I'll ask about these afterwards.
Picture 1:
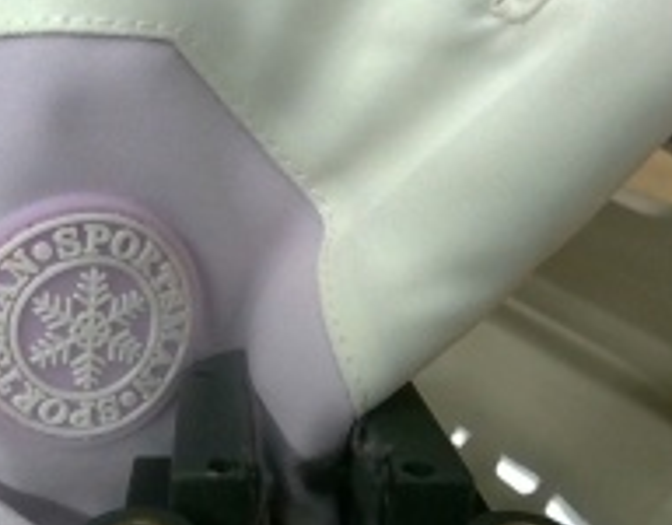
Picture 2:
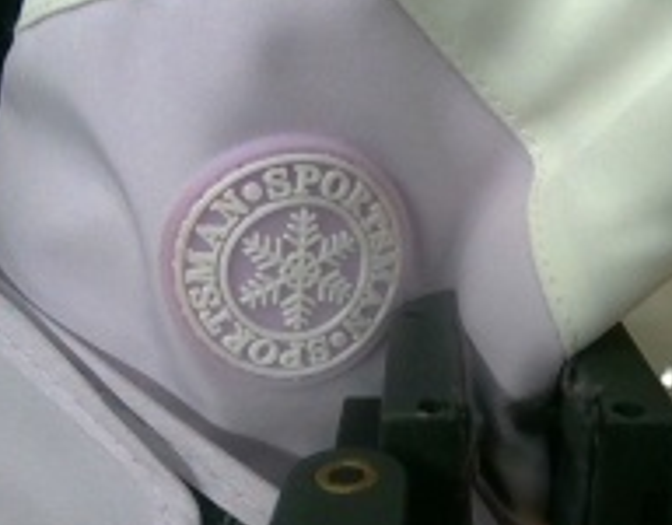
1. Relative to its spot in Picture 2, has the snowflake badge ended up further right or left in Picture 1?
Left
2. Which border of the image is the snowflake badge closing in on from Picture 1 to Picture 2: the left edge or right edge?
Right edge
